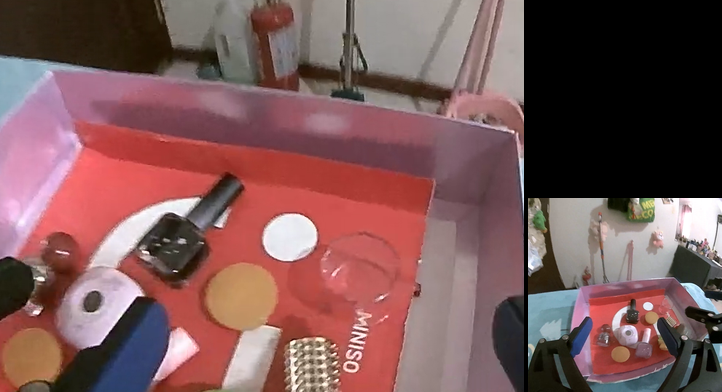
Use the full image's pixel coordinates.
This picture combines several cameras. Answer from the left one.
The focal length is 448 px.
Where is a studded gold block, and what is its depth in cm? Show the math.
Pixel: (311, 370)
Edges: (283, 370), (340, 368)
Size in pixels = √((340 - 283)² + (370 - 368)²) = 57 px
Real size ≈ 2.5 cm
Depth = focal length · real size / size in pixels = 448 · 2.5 / 57 = 19.6 cm
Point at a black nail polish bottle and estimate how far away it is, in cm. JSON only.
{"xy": [182, 236], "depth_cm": 23.8}
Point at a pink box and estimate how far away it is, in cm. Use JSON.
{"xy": [504, 257], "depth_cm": 20.2}
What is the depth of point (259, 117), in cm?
25.6
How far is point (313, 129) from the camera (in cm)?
25.4
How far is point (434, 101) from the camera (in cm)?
138.7
